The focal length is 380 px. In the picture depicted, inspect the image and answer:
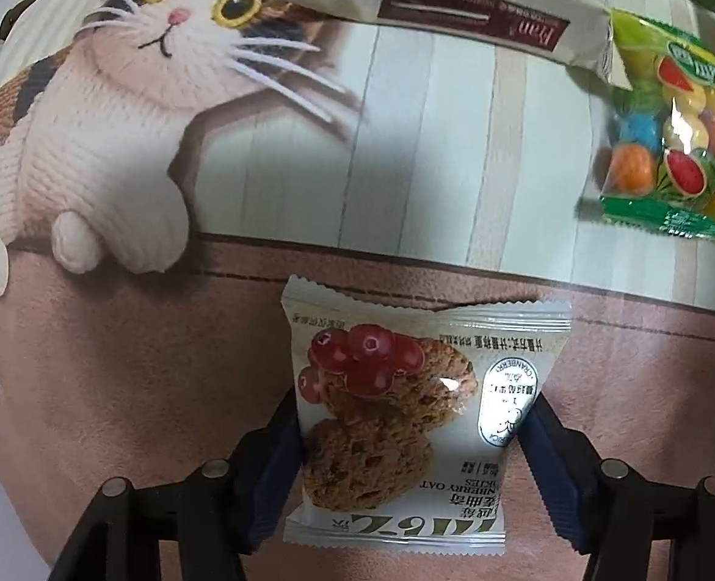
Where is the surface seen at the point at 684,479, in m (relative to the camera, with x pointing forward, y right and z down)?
(0.104, 0.141, 0.087)

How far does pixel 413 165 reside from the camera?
0.327 feet

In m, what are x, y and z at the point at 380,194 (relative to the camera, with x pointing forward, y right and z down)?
(0.102, 0.006, -0.026)

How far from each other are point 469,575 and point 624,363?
0.10m

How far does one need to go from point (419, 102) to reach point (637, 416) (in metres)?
0.13

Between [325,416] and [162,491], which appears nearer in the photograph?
[162,491]

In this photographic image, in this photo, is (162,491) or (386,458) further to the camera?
(386,458)

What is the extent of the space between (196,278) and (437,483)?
0.10 metres

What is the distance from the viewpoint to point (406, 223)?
102 mm

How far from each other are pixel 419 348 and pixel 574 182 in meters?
0.07

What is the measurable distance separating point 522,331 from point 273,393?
0.07m

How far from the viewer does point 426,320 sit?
0.10m

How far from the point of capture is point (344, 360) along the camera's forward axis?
0.10 m

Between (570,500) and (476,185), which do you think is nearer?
(570,500)

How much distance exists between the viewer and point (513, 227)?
9.9cm

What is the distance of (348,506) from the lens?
10.3 cm

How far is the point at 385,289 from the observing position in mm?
105

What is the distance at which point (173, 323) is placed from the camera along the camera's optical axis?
0.11 m

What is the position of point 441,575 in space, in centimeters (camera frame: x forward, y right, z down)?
(11.7, 2.9, 11.5)

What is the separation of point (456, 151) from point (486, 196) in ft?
0.05

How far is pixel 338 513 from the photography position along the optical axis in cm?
10.3
